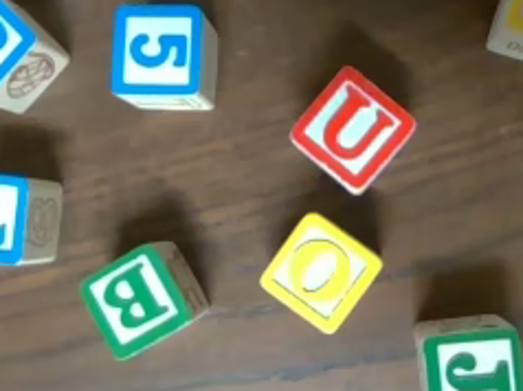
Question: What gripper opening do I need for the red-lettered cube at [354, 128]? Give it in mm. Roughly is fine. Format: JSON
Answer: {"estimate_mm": 31}

